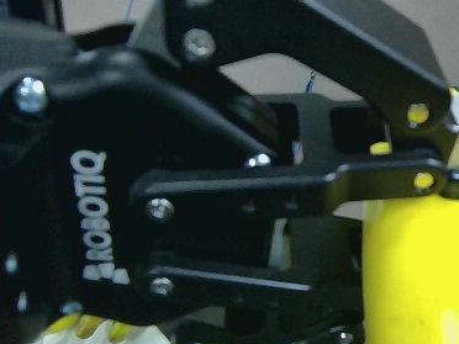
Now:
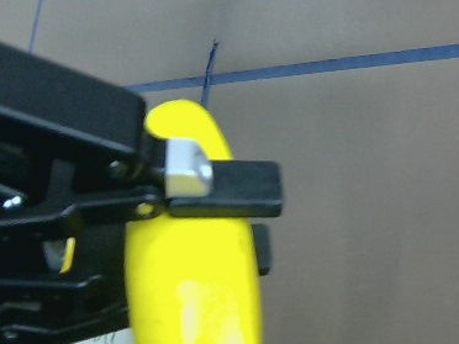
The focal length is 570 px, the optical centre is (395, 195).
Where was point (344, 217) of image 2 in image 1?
out of view
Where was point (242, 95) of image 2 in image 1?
hidden
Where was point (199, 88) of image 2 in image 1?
hidden
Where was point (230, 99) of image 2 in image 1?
hidden
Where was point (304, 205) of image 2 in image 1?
hidden
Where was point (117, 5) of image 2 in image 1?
hidden
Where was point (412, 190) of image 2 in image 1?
out of view
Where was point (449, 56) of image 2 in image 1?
out of view
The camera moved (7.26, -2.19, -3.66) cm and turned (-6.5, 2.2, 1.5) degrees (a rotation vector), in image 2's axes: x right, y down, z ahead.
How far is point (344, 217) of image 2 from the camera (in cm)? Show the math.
Same point in image 1: out of view, so can't triangulate
Estimated depth ≈ 42.5 cm
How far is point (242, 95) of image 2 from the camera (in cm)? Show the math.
Same point in image 1: hidden, so can't triangulate
Estimated depth ≈ 51.3 cm
